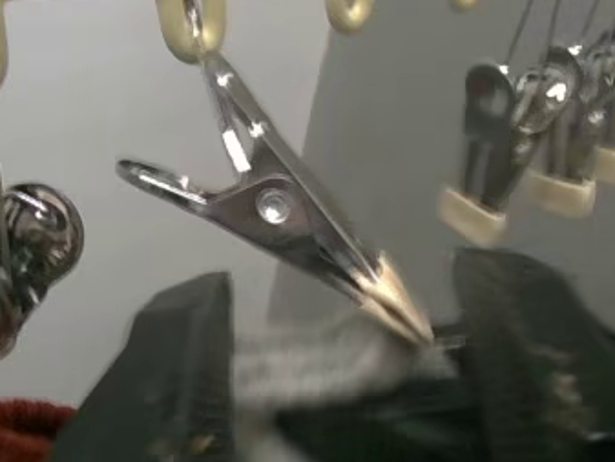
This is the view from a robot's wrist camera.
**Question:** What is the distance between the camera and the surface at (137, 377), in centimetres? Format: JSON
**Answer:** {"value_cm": 8.2}

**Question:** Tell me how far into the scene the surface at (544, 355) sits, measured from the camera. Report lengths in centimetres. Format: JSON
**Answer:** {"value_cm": 8.4}

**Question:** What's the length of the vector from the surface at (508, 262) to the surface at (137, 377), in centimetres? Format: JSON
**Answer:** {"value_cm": 5.5}

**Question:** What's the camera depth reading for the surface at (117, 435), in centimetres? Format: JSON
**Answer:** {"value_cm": 7.2}

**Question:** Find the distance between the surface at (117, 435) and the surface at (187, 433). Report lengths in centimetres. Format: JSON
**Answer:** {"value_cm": 0.7}

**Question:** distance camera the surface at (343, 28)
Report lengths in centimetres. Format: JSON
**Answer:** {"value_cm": 11.8}

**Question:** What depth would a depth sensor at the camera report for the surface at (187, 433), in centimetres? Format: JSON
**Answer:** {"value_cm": 7.4}

